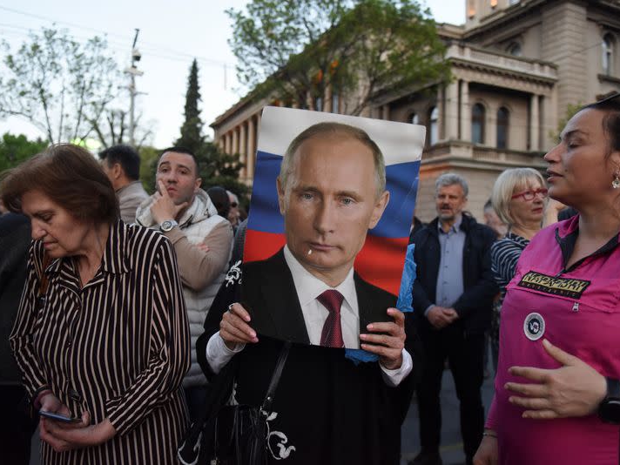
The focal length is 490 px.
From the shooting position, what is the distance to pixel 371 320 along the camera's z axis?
1488 millimetres

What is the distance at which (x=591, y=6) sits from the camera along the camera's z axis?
26595 mm

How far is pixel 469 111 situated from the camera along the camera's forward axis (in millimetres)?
26628

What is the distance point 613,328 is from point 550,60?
30.4 metres

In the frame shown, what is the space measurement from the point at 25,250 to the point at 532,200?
325cm

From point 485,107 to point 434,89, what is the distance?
13.1ft

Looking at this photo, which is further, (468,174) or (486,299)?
(468,174)

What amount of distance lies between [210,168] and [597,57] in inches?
893

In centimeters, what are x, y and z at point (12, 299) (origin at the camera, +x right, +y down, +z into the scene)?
(-179, 41, 299)

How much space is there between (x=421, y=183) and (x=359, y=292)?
2634cm

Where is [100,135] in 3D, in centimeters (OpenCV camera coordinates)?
(-1002, -465, 2379)

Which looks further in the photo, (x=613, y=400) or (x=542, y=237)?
(x=542, y=237)

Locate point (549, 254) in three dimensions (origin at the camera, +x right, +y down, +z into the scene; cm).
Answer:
(88, 8, 180)

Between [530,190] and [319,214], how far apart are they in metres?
2.31

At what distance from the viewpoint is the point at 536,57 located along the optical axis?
93.5ft

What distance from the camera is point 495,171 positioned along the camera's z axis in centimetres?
2617

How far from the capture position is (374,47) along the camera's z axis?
21.2 m

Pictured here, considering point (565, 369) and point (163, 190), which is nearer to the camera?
point (565, 369)

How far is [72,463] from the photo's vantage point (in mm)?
1776

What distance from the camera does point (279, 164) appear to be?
1532mm

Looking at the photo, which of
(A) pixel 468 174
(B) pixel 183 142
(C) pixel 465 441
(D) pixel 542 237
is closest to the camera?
(D) pixel 542 237

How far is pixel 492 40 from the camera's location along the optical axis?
30.8m

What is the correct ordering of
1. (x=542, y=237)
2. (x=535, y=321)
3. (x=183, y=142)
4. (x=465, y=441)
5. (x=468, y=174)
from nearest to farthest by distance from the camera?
(x=535, y=321) < (x=542, y=237) < (x=465, y=441) < (x=468, y=174) < (x=183, y=142)
